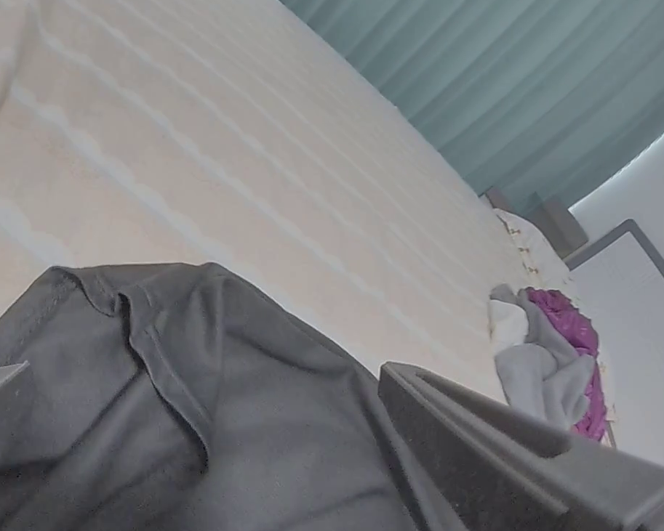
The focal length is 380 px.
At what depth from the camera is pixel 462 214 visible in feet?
3.13

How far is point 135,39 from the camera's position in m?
0.28

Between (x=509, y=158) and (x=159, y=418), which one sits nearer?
(x=159, y=418)

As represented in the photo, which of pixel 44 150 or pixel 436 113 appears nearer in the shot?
pixel 44 150

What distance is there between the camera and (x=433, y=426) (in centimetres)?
8.5

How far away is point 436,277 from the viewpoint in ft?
1.78

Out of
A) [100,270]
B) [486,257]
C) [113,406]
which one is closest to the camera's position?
[113,406]

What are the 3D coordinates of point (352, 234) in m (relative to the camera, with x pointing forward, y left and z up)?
(0.407, -0.022, 0.032)

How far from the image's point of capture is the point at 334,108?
24.95 inches

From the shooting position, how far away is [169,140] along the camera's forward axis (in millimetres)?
254

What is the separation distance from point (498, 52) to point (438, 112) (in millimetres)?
342

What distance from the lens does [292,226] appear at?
1.068 ft

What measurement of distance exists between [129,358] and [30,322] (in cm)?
4.8

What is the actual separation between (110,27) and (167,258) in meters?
0.25

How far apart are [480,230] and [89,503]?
104.5 centimetres

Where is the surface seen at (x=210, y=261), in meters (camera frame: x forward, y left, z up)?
(0.230, 0.075, 0.001)

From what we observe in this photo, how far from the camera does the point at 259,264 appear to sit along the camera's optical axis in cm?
26.6

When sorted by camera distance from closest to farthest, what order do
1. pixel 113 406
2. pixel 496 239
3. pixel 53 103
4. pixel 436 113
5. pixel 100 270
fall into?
pixel 113 406, pixel 100 270, pixel 53 103, pixel 496 239, pixel 436 113

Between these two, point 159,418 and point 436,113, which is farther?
point 436,113

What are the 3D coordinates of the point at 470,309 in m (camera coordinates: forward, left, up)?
(0.587, -0.208, -0.069)

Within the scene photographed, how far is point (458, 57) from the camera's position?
1365mm

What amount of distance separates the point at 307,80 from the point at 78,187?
1.788ft

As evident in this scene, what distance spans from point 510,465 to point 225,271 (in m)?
0.18
